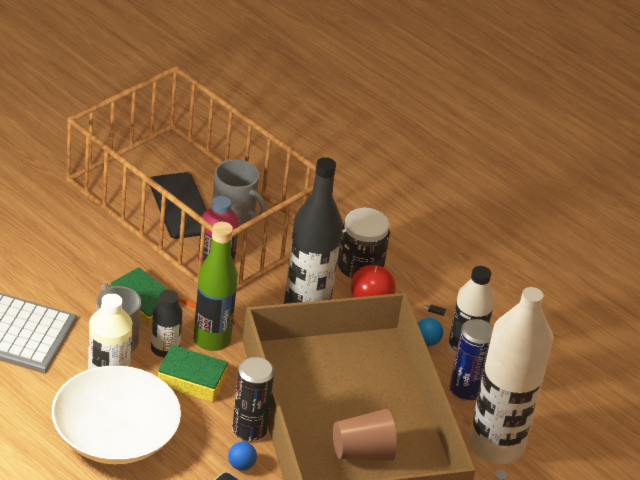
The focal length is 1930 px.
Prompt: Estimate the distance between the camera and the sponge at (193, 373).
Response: 2.94 m

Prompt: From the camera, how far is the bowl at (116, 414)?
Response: 2.90 m

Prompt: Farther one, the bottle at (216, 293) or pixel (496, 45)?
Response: pixel (496, 45)

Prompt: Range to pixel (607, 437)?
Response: 2.98 m

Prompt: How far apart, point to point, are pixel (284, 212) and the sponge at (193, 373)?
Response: 0.45 m

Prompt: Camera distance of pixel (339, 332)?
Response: 3.08 m

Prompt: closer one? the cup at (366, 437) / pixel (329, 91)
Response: the cup at (366, 437)

